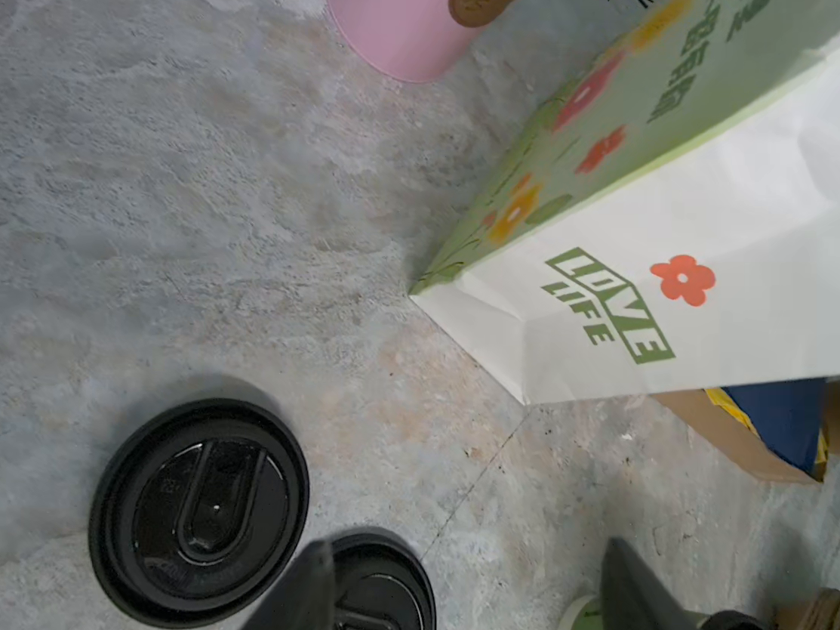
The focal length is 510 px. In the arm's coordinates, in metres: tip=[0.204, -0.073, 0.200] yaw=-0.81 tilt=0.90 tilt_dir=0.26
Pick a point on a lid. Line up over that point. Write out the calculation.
Lid: pixel (381, 587)
Spot straight below the gripper: (270, 488)
Error right in the picture ≈ 0.060 m
Error up in the picture ≈ -0.047 m
Picture right, in the arm's axes = (cos(yaw), sin(yaw)) = (cos(-0.81), sin(-0.81)) = (0.689, -0.724)
Picture up, in the arm's axes = (-sin(yaw), cos(yaw)) = (0.724, 0.689)
Move = error right * picture right + error up * picture up = 0.060 * (0.689, -0.724) + (-0.047) * (0.724, 0.689) = (0.007, -0.076) m
Goal = tip + move = (0.204, -0.073) + (0.007, -0.076) = (0.211, -0.149) m
Length of the move = sqrt(0.007^2 + (-0.076)^2) = 0.076 m
Lined up to begin with (within 0.02 m)? 0.076 >= 0.02, so no
